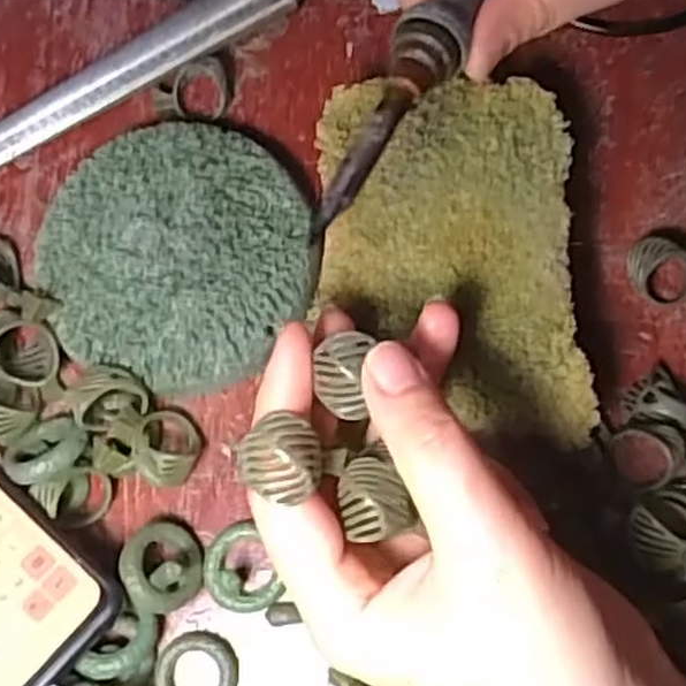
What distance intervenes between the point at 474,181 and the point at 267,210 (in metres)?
0.079

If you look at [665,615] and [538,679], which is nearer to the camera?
[538,679]

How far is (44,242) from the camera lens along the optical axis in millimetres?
318

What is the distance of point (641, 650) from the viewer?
22.9 cm

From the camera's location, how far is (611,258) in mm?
326

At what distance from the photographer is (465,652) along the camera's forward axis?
0.215 metres

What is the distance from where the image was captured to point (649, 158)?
1.101 feet

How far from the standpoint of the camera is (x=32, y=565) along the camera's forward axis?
0.281 meters

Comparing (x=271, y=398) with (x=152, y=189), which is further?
(x=152, y=189)

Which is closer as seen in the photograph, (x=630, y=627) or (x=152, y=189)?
(x=630, y=627)

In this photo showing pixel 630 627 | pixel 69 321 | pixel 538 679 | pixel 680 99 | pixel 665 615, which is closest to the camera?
pixel 538 679

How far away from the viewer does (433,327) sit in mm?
248

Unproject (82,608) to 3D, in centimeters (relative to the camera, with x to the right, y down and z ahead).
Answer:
(-8.3, 8.4, 27.7)

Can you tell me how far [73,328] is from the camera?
310 mm

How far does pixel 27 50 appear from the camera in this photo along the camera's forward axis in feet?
1.204

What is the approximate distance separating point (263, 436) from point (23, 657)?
113mm

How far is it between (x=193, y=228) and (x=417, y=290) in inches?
3.54

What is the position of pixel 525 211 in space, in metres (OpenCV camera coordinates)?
(0.064, -0.046, 0.287)

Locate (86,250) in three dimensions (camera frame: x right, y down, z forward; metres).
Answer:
(-0.095, -0.035, 0.315)

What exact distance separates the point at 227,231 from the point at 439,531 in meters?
0.148

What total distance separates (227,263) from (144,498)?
0.092 metres

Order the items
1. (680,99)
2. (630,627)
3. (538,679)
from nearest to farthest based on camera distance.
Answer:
(538,679) → (630,627) → (680,99)

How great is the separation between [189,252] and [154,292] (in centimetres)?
1.9
